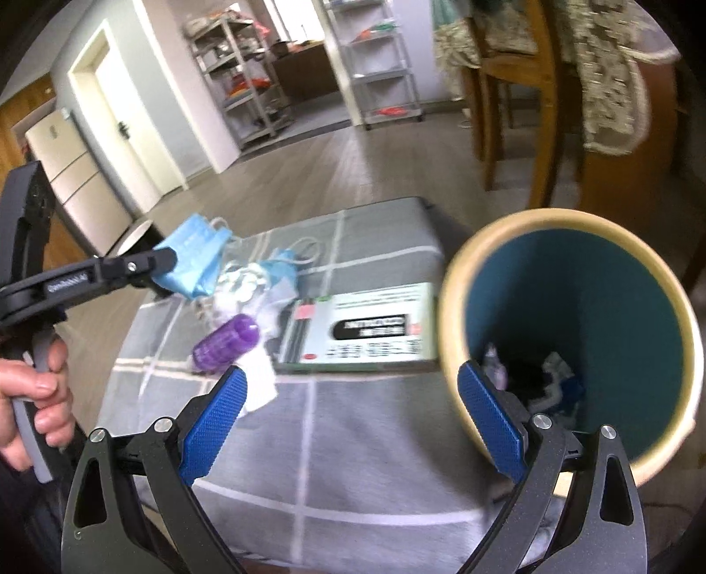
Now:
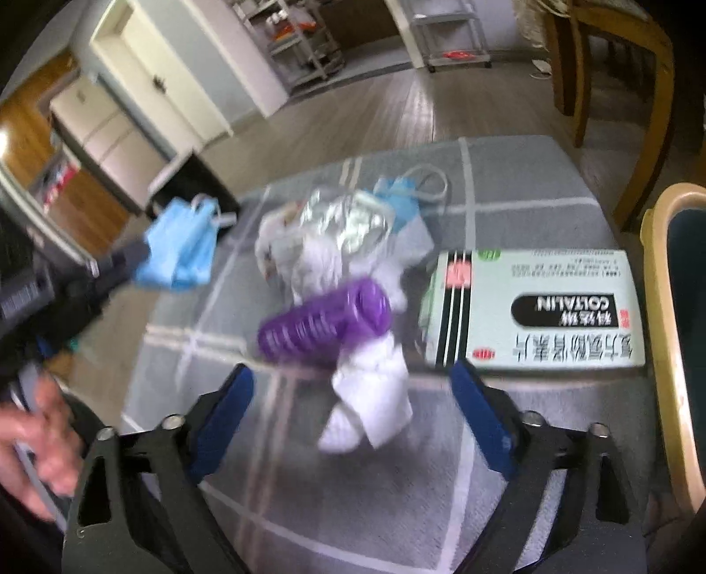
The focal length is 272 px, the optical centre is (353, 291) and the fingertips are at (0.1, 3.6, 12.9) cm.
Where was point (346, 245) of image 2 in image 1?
[240, 297]
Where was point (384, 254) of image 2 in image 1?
[265, 302]
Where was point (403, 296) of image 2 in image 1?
[277, 327]
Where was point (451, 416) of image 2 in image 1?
[300, 398]
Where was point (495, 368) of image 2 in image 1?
[316, 365]
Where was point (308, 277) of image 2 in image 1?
[218, 317]
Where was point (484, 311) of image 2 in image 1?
[314, 332]
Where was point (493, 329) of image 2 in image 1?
[318, 342]
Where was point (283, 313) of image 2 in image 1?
[204, 338]
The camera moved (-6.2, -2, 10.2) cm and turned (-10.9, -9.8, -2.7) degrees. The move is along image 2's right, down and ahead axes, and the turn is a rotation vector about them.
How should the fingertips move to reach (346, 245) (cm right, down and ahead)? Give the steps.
Match in image 1: (240, 297)
Lens distortion: too large to triangulate
Depth by eye ~ 16.3 cm
Right of the camera = (x - centre x) * depth / focal length = (346 - 353) * 16.3 / 272 = -0.4 cm
Down from the camera = (y - centre y) * depth / focal length = (245 - 291) * 16.3 / 272 = -2.8 cm
From the fingertips = (right, down, depth) - fingertips = (-0.4, -2.8, 16.3) - (0.1, 3.6, 12.9) = (-0.5, -6.4, 3.4) cm
Would the fingertips close on that exact spot? no
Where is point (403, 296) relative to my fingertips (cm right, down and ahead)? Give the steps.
Match in image 1: (277, 327)
Lens distortion: small
Corrected for the turn = (277, 327) rotated by (10.9, 9.8, 2.7) degrees = (325, 272)
Disparity in x = 325 - 403 = -78 px
Pixels from centre = 325 - 353 = -28 px
Depth = (focal length * move right - pixels from centre * move ahead) / disparity = (272 * (-6.2) - (-28) * 10.2) / (-78) = (-1686.4 - (-285.6)) / (-78) = -1400.8 / (-78) = 18.0 cm
Right of the camera = (x - centre x) * depth / focal length = (403 - 353) * 18.0 / 272 = 3.3 cm
Down from the camera = (y - centre y) * depth / focal length = (296 - 291) * 18.0 / 272 = 0.3 cm
From the fingertips = (right, down, depth) - fingertips = (3.3, 0.3, 18.0) - (0.1, 3.6, 12.9) = (3.2, -3.3, 5.1) cm
Would the fingertips close on that exact spot? no
